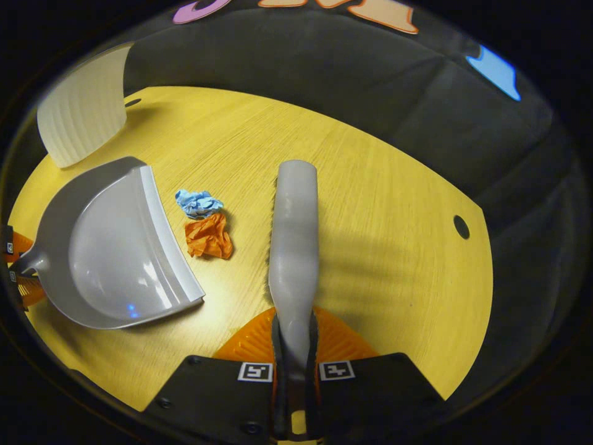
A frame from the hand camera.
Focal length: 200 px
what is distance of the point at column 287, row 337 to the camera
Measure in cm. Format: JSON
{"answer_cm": 9.3}
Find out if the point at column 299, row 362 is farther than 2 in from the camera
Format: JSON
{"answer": true}
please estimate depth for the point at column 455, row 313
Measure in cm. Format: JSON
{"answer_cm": 17.3}
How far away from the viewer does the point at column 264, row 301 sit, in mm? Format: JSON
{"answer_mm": 145}
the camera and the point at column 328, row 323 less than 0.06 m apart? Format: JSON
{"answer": false}
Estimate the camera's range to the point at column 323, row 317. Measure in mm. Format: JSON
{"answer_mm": 111}
